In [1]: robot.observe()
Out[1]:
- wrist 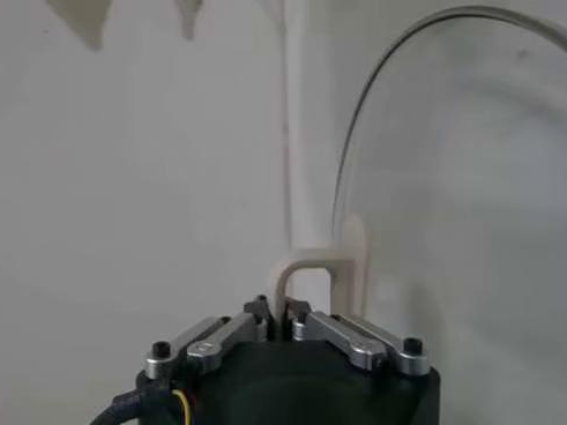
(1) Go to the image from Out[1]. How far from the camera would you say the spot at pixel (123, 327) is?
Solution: 541 mm
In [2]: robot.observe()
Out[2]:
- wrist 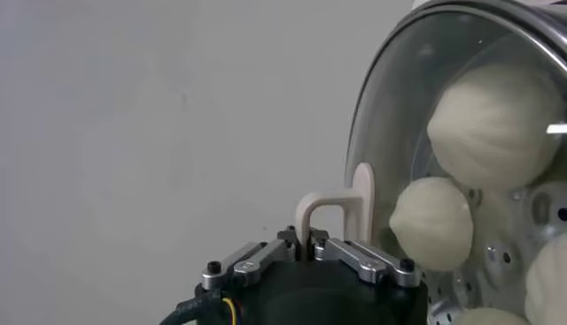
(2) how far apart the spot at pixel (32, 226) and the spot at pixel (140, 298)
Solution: 221 mm
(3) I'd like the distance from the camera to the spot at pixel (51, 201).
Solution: 493 mm
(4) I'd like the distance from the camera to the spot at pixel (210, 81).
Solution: 491 mm
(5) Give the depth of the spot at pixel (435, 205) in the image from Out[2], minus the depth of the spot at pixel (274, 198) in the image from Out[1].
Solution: -336 mm
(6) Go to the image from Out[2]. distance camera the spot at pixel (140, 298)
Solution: 514 mm
